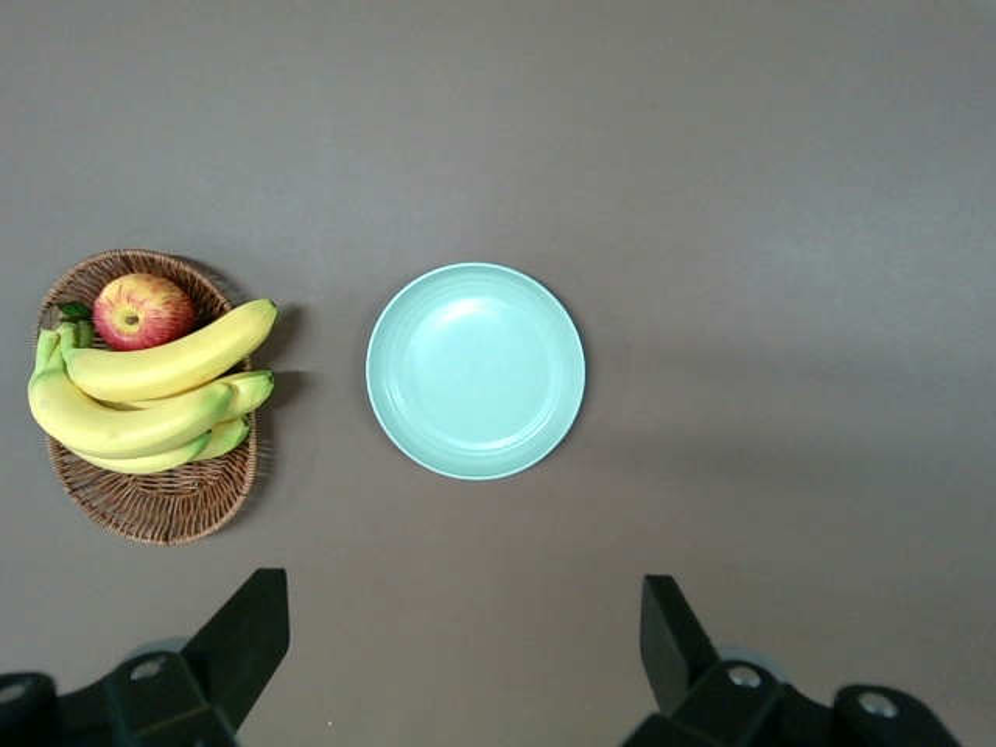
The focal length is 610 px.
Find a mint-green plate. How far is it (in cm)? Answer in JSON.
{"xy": [475, 357], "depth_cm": 56.5}
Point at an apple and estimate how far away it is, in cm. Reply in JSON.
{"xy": [143, 310], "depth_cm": 50.4}
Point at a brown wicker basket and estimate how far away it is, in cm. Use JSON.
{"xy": [175, 506], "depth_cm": 59.5}
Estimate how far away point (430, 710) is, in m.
0.632
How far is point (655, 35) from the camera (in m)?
0.516
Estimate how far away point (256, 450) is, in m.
0.594
